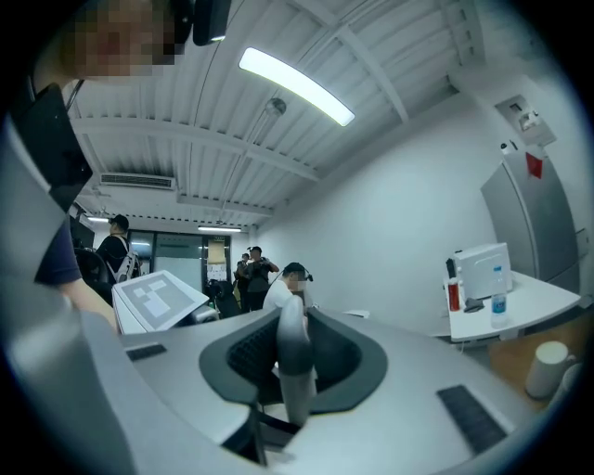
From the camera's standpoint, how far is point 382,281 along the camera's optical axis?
60.11 inches

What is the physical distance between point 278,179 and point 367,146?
1.709 m

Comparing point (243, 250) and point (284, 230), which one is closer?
point (284, 230)

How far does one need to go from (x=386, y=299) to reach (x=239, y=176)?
120.48 inches

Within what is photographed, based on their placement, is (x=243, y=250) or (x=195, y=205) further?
(x=243, y=250)

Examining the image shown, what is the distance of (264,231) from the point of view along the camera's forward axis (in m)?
4.254

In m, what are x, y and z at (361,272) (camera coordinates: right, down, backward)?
(0.893, 0.498, -1.780)

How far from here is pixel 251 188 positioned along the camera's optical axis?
2.877m

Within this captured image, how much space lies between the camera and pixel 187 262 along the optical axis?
3418 millimetres

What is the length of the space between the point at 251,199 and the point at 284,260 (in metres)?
1.673

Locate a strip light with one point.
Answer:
(298,84)

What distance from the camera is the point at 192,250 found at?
354.7 cm

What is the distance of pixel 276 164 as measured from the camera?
203.0 cm

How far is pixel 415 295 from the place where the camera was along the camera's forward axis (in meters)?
1.201

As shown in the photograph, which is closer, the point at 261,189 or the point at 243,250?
the point at 261,189

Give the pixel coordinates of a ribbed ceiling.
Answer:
(185, 111)

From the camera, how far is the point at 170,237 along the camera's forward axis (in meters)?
3.218

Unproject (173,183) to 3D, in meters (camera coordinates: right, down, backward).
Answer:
(-2.042, -0.877, -1.800)

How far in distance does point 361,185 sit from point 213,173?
8.197 feet
